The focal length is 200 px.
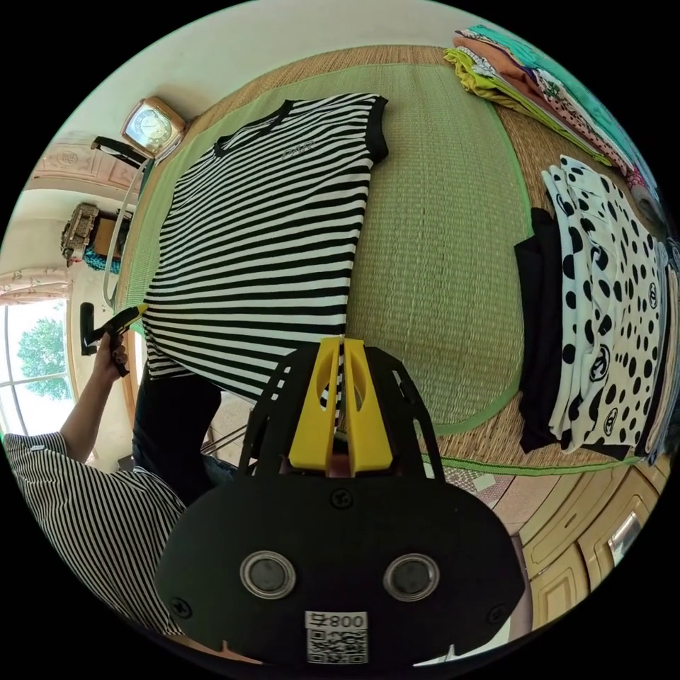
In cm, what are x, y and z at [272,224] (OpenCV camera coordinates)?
(-9.2, -15.8, 22.1)

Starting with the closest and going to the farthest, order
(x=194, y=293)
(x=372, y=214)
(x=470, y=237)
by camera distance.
(x=470, y=237) < (x=372, y=214) < (x=194, y=293)

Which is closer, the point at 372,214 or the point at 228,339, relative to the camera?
the point at 372,214

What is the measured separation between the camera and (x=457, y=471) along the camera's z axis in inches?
6.57

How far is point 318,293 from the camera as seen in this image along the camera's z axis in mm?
202

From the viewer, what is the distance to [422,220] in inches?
6.47

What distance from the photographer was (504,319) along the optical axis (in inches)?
5.77

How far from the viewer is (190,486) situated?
26.9 cm

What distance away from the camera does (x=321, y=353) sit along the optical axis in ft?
0.336

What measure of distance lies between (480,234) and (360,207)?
12.5 cm

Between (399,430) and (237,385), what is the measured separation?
249 mm

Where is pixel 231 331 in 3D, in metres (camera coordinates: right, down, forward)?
(-0.155, -0.020, 0.249)

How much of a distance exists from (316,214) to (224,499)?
0.250 meters

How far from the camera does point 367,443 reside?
6.5 centimetres

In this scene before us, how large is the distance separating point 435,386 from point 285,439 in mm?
150

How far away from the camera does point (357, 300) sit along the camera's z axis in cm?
19.2

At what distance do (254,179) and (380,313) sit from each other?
298 millimetres

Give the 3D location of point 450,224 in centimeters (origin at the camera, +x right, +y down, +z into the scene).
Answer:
(10.5, -11.8, 15.6)

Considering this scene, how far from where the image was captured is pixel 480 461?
0.157 m

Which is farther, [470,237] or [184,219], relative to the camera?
[184,219]

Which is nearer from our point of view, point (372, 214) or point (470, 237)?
point (470, 237)

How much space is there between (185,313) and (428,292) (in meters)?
0.383

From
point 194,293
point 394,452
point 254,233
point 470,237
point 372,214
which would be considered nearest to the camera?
point 394,452
